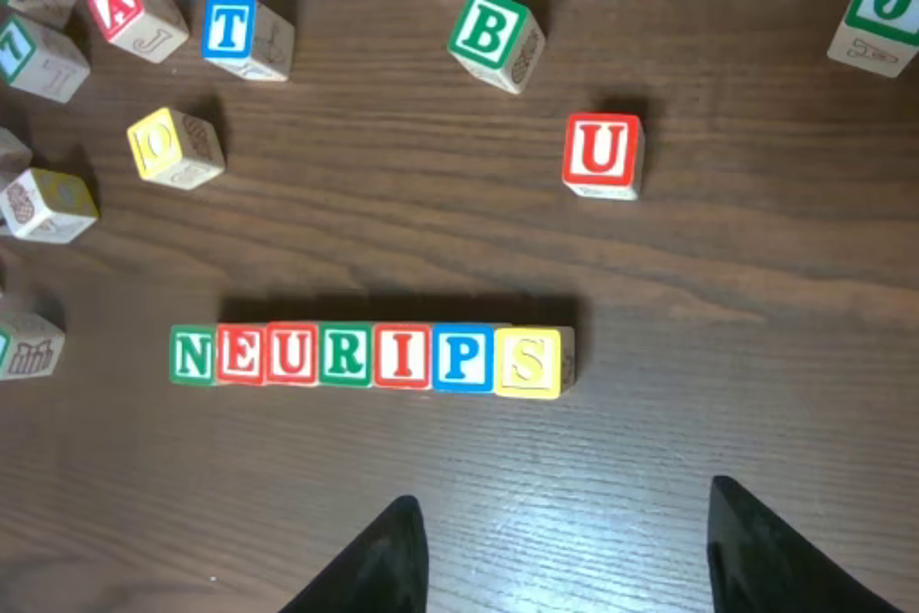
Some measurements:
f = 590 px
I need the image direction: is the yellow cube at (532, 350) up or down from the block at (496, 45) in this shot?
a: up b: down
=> b
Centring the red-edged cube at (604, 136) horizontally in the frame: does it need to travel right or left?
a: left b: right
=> a
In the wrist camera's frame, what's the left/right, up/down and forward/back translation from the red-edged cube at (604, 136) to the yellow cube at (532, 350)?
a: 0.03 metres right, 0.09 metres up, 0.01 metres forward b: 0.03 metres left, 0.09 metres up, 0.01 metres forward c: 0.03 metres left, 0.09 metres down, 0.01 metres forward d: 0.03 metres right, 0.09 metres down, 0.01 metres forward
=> c
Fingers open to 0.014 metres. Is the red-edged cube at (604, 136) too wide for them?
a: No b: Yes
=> b
